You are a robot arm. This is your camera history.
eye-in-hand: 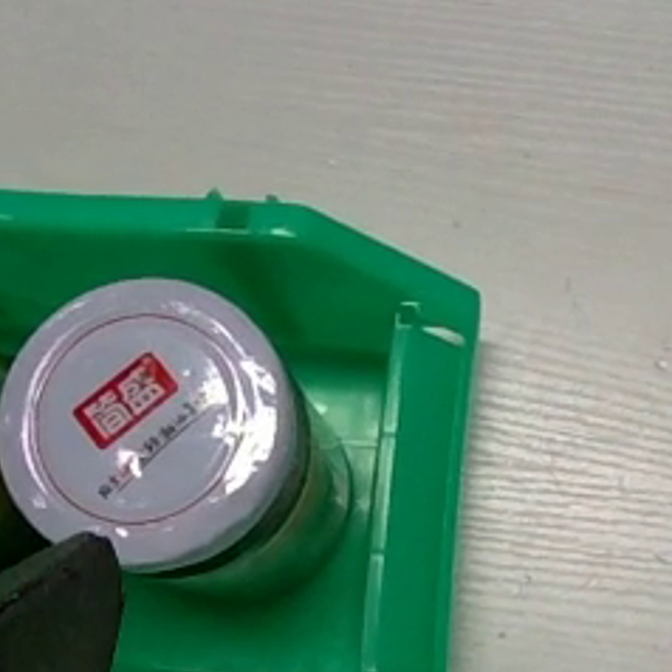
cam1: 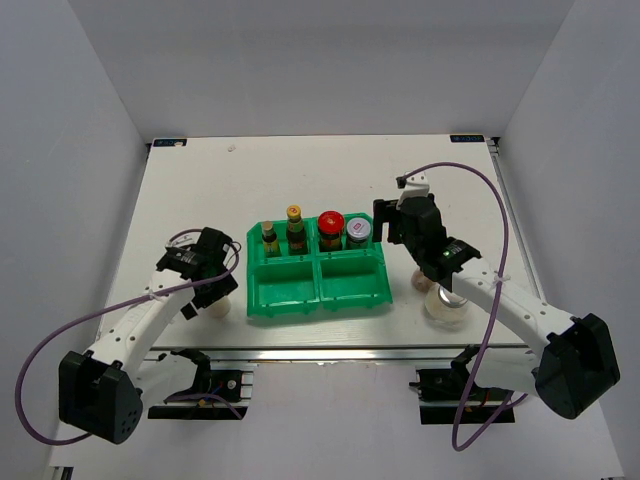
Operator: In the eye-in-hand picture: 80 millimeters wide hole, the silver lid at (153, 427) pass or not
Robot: yes
